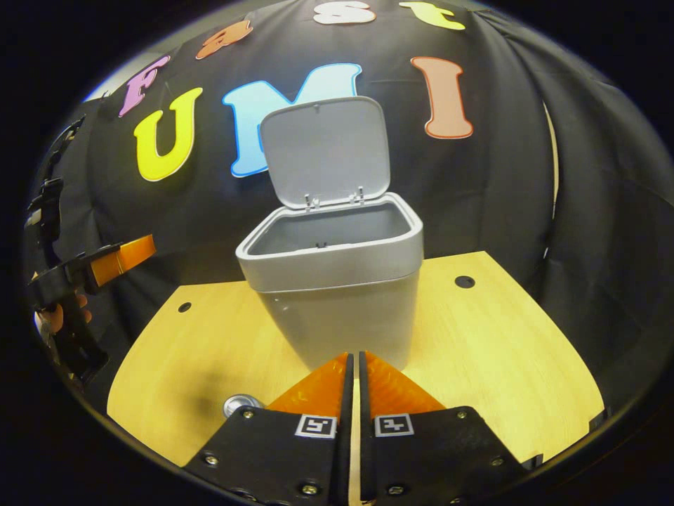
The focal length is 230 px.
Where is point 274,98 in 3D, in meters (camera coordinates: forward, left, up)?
(0.392, 0.156, 0.410)

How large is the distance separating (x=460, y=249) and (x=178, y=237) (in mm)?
911

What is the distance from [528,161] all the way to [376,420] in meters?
0.719

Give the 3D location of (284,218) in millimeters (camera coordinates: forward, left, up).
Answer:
(358, 86, 63)

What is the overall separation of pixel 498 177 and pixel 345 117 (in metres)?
0.500

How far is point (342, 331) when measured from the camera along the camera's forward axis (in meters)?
0.259

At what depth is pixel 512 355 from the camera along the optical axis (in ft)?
0.882

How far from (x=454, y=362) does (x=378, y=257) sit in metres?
0.290

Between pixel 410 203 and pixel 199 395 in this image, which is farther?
pixel 410 203

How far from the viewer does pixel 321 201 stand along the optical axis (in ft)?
1.192

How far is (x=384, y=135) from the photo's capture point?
0.950 feet

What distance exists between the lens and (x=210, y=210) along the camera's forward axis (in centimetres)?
55.5

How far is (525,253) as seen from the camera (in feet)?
1.757

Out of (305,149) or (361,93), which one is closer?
(305,149)

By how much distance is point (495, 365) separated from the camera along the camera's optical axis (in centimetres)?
26.8

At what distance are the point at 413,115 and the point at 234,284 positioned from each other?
2.516ft

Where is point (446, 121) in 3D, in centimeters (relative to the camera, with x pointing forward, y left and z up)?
(42.2, -26.5, 37.9)

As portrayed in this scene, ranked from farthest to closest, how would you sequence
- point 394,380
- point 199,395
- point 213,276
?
point 213,276 → point 199,395 → point 394,380

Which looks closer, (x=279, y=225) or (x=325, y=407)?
(x=325, y=407)

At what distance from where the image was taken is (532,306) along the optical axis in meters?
0.353

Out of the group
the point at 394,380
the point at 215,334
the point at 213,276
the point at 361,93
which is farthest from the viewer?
the point at 213,276

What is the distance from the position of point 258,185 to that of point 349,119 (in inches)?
12.71

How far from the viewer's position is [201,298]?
64.2 centimetres
